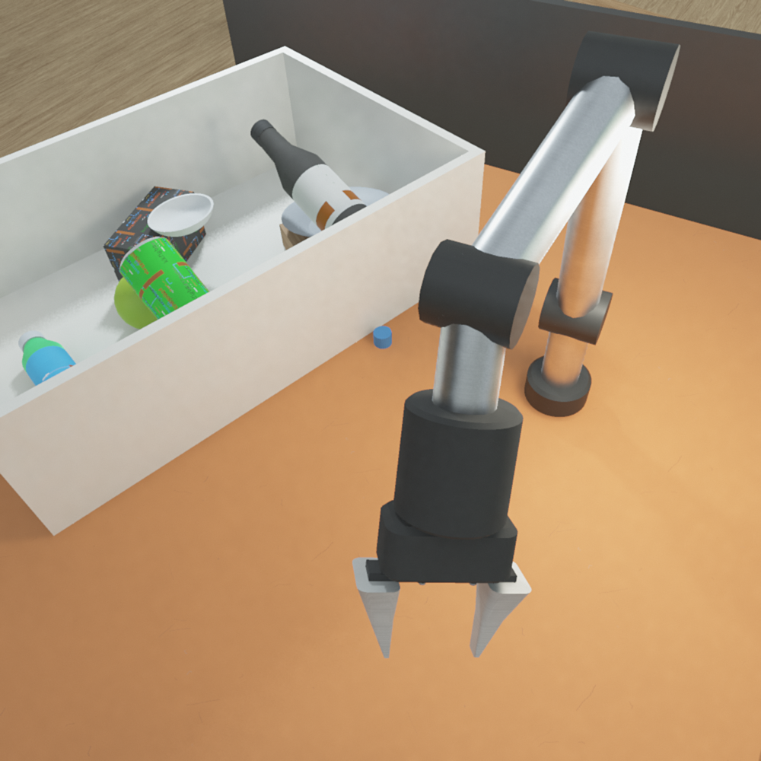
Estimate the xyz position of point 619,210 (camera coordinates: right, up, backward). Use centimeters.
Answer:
(18.7, 13.3, -53.0)

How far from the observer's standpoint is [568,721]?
547 mm

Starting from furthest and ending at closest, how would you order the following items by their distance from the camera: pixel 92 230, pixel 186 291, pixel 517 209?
pixel 92 230 → pixel 186 291 → pixel 517 209

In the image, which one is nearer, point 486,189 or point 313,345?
point 313,345

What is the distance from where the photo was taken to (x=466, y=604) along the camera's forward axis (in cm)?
61.3

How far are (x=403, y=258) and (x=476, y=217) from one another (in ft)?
0.41

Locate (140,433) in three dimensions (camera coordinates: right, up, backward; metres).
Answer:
(-0.239, -0.053, -0.674)

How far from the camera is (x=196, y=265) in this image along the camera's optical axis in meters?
0.94

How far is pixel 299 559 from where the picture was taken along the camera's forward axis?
648 millimetres

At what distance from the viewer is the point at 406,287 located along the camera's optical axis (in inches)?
32.95

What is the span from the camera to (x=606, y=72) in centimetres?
42.6

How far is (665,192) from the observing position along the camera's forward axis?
1.09 meters

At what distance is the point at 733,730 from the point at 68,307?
860mm

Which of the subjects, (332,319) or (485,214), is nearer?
(332,319)

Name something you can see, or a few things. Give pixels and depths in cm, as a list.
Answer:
- cap (382,337): 81.2 cm

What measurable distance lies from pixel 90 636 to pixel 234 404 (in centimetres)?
26.5

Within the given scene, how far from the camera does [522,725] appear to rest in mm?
546

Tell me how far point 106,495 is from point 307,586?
23.3 centimetres
